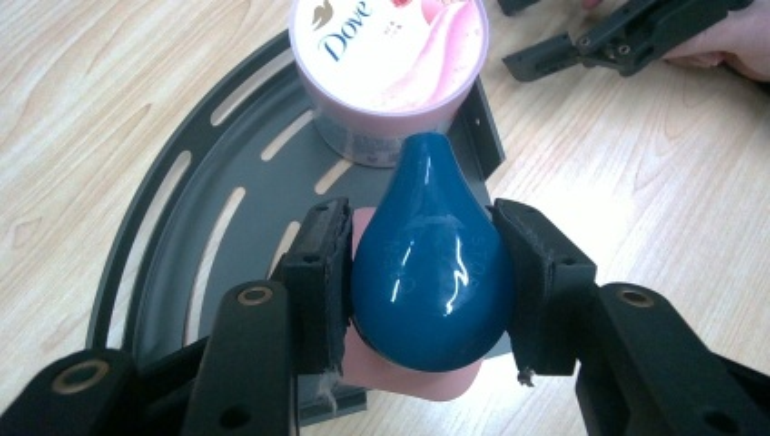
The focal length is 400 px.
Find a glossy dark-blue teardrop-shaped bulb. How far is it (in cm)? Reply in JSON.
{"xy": [431, 293], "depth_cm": 8.6}
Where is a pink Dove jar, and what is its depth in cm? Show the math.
Position in the image: (391, 53)
Opposite edges: (304, 83), (471, 83)
Span in the image = 471 - 304 = 167 px
Actual span ≈ 7.8 cm
Distance = focal length × actual span / span in the image = 400 × 7.8 / 167 = 18.7 cm
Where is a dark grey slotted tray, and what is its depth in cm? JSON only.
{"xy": [222, 148], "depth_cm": 24.3}
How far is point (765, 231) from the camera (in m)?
0.25
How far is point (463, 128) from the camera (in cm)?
25.3
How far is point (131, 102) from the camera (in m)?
0.25
